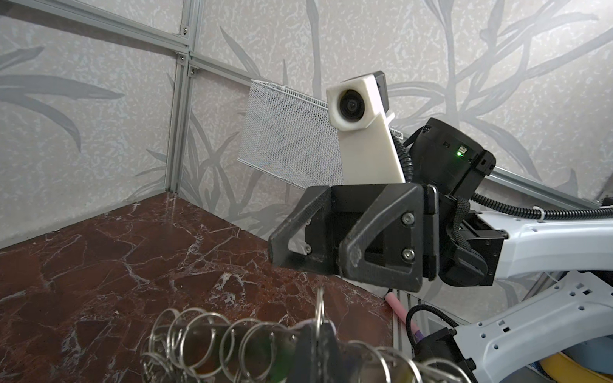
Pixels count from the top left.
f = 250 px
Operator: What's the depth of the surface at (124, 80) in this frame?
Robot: Its depth is about 59.9 centimeters.
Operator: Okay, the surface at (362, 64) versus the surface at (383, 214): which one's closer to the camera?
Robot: It looks like the surface at (383, 214) is nearer.
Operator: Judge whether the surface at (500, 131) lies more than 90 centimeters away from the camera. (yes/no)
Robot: No.
